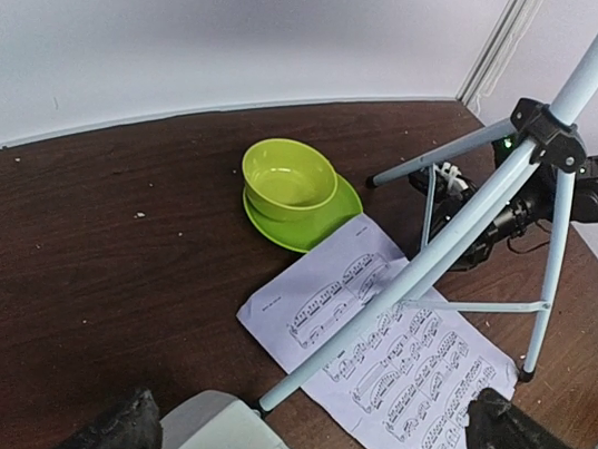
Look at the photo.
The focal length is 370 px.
Compare the depth of point (70,294) and point (215,44); which is closer to the camera?
Point (70,294)
How much further from the lens than point (284,363) is point (562,298), in cm? Roughly is fine.
About 15 cm
Pick the farther one: point (412,402) or point (154,159).
Point (154,159)
